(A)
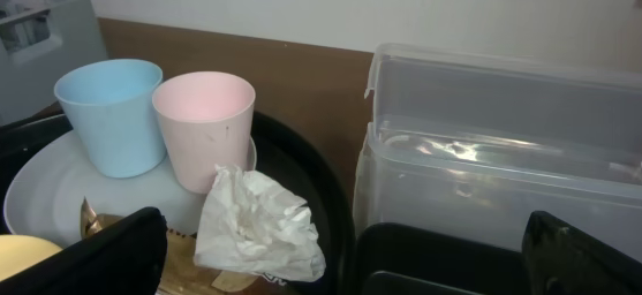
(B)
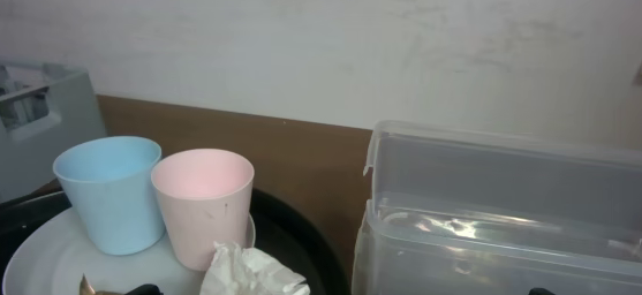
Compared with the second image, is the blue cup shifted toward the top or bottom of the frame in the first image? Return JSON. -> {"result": "top"}
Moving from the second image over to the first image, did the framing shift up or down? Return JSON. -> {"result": "down"}
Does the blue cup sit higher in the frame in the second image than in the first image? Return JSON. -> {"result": "no"}
